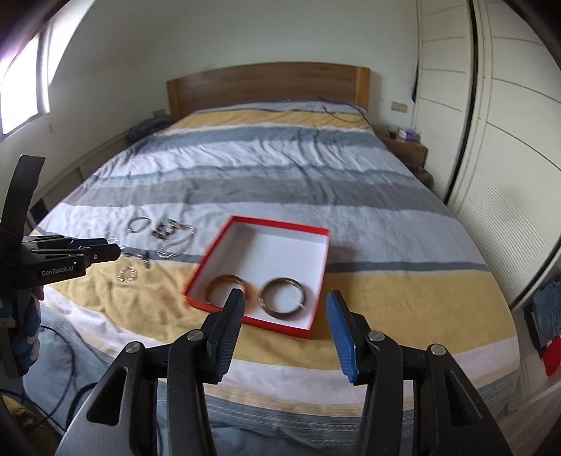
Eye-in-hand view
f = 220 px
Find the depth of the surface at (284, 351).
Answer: Depth: 0.267 metres.
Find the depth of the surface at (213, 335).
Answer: Depth: 0.080 metres.
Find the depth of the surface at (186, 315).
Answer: Depth: 0.308 metres.
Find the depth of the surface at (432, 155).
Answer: Depth: 1.355 metres.
